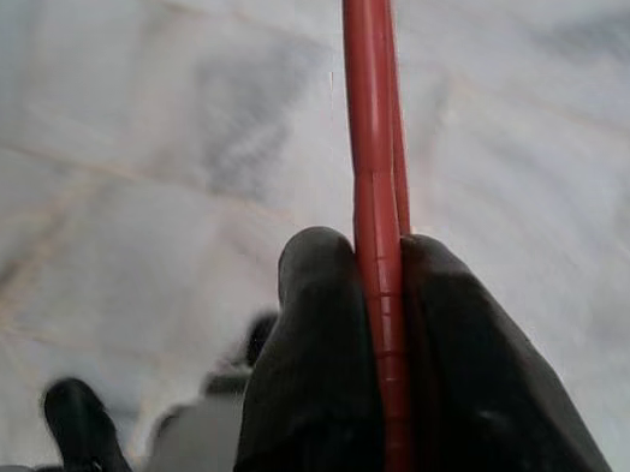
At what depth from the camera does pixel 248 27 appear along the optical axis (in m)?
0.645

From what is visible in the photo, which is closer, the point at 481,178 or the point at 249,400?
the point at 249,400

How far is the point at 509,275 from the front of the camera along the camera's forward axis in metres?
0.651

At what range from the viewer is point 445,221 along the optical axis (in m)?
0.652

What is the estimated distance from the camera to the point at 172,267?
616 mm

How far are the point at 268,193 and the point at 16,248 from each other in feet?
1.093

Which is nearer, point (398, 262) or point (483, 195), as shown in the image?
point (398, 262)

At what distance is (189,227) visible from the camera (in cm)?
62.3

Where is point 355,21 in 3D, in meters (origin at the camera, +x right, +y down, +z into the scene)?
(0.007, -0.039, 0.088)

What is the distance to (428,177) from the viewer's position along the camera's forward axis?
65.1 cm

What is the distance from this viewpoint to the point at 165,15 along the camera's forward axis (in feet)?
2.101

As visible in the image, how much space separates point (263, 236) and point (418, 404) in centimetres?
57.6

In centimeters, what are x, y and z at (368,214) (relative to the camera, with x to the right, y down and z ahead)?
(0.9, -0.4, 8.0)

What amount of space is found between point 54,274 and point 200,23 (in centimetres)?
38.1

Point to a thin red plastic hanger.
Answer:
[373, 173]

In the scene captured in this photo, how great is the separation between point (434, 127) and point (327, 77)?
0.520 ft

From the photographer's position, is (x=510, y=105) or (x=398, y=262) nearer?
(x=398, y=262)

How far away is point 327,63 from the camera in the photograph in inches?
25.63
